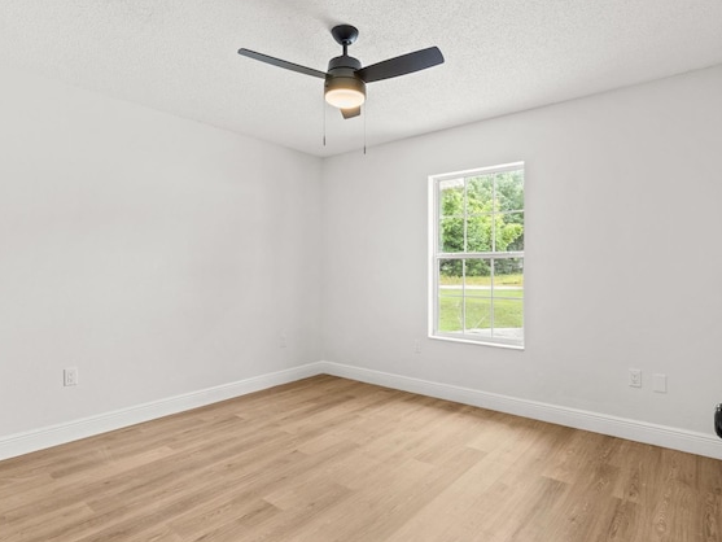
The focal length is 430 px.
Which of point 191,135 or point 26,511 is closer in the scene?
point 26,511

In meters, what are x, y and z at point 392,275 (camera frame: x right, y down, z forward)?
(0.34, 0.05, 4.58)

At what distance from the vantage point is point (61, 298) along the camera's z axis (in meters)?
3.23

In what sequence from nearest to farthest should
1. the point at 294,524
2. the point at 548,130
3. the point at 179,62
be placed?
the point at 294,524 < the point at 179,62 < the point at 548,130

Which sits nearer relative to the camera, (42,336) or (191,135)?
(42,336)

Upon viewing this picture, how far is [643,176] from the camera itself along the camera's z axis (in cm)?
298

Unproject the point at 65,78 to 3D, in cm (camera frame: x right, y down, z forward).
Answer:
(-211, -138, 316)

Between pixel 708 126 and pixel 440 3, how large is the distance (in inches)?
79.5

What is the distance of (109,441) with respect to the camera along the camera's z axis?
323 centimetres

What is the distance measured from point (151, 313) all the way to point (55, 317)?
68cm

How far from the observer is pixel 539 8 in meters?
2.21

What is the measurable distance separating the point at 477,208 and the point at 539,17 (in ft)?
6.38

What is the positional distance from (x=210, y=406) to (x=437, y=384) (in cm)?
216

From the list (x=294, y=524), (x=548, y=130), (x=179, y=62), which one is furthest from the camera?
(x=548, y=130)

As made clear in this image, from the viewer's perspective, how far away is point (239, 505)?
91.5 inches

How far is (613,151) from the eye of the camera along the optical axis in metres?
3.11

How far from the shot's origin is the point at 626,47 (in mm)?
2552

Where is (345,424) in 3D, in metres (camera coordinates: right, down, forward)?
(-0.12, 1.25, 3.48)

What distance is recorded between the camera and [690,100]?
9.19ft

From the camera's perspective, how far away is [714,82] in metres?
2.72

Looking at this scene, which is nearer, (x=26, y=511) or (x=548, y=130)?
(x=26, y=511)

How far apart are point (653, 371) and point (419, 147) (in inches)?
112

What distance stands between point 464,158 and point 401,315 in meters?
1.71
